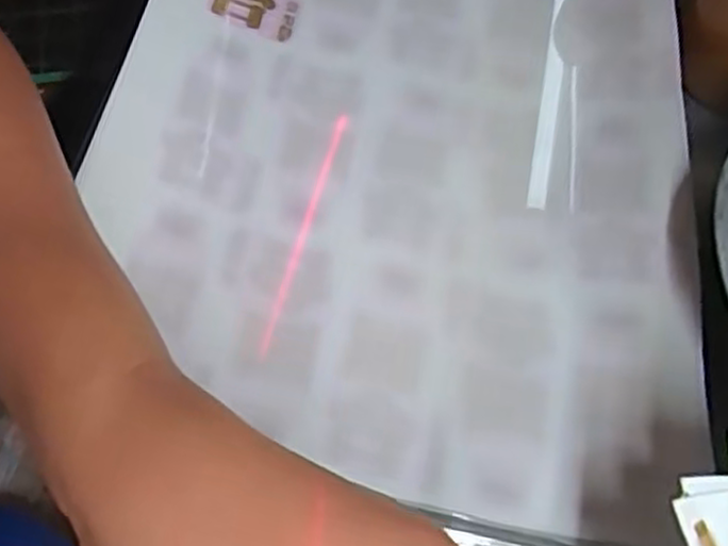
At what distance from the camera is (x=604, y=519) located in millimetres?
324

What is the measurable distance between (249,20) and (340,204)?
115mm

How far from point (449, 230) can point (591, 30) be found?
0.141 m

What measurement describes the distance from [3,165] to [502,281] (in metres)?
0.219

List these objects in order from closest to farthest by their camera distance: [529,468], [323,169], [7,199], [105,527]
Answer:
[105,527]
[7,199]
[529,468]
[323,169]

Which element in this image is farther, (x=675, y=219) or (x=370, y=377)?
(x=675, y=219)

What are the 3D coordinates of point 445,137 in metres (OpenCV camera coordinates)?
(0.039, -0.067, 0.384)

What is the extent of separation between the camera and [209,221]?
13.39 inches

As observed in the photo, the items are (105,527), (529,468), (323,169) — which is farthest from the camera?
(323,169)

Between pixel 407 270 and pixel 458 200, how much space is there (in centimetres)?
4.5

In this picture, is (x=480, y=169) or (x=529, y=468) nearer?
(x=529, y=468)

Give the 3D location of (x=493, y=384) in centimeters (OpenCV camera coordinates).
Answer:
(5.2, 4.5, 34.0)

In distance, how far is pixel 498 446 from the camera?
332 millimetres

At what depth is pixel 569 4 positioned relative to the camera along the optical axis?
0.422m

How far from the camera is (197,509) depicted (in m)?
0.165

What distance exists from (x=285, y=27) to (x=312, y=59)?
24mm

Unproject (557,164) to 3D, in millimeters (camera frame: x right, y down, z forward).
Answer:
(92, -53, 383)

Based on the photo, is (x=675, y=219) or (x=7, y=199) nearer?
(x=7, y=199)

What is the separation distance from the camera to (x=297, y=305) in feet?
1.106

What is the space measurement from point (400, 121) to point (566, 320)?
0.119m

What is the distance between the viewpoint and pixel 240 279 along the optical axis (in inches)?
13.21

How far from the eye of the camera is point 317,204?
1.179 feet

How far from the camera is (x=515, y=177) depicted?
0.382m
